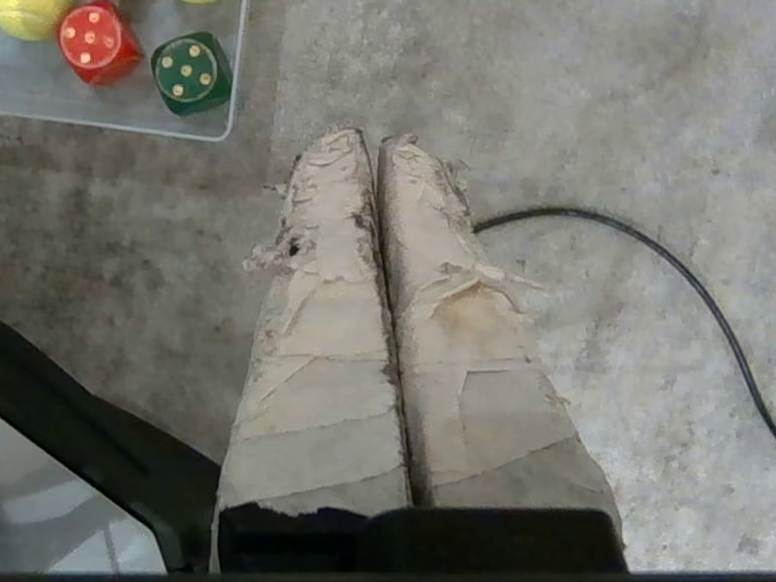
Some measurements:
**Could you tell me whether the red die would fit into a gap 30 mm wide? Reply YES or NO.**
NO

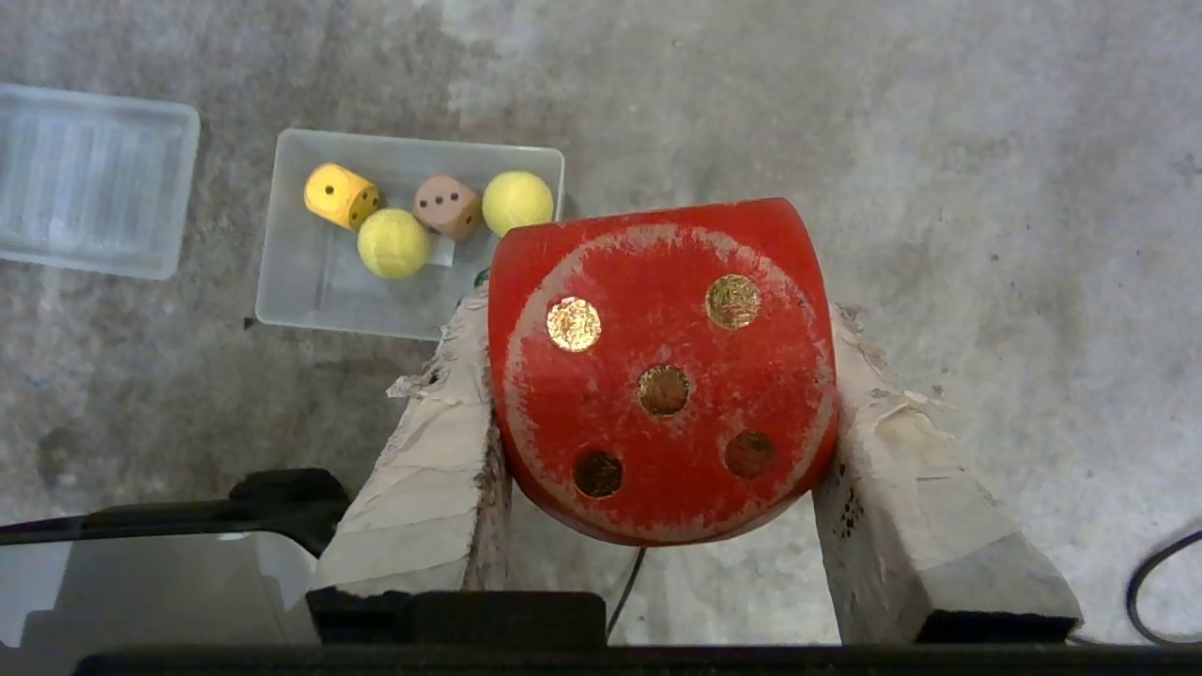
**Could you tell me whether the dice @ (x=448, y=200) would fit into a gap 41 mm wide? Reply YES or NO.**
NO

